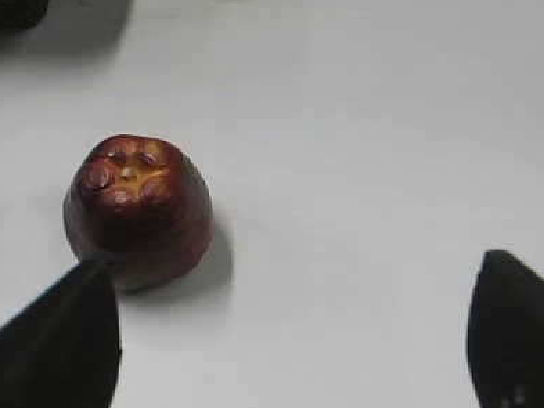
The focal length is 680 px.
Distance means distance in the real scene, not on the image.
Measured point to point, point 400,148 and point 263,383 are 0.157m apart.
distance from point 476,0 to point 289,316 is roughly 0.263m
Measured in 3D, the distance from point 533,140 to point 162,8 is 0.256m.
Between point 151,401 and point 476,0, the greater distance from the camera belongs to point 476,0.
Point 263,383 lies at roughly 0.325m from the camera.
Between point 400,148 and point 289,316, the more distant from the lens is point 400,148.
